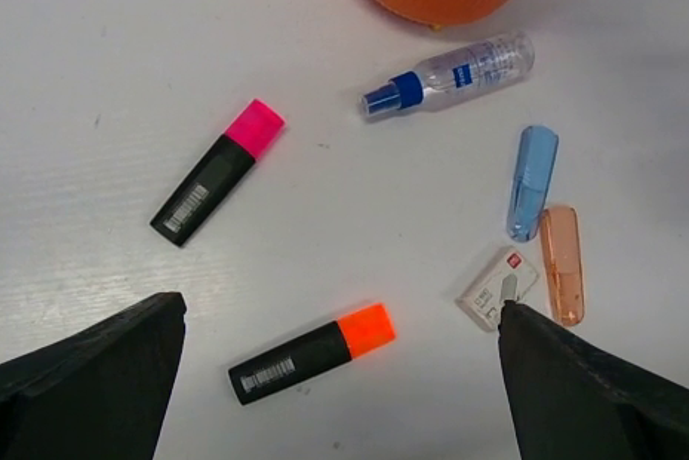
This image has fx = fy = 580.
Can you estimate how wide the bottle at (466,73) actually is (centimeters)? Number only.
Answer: 3.4
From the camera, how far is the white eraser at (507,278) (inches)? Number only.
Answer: 15.4
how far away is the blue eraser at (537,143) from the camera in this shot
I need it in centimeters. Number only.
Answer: 41.5
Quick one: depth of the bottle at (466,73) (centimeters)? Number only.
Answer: 39.2
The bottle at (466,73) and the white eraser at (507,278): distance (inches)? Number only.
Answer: 5.5
